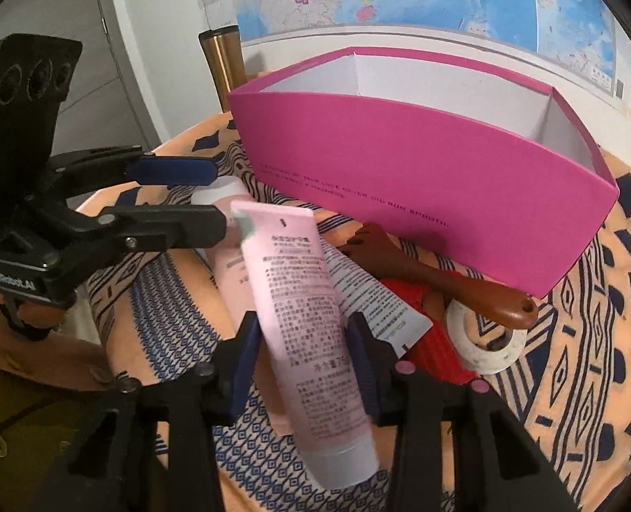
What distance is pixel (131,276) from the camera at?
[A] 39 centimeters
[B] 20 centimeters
[B]
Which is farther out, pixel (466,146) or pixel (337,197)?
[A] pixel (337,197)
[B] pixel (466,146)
[A]
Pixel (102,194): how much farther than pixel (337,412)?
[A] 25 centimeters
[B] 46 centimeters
[A]
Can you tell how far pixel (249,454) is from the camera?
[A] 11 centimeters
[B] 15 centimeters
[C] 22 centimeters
[A]
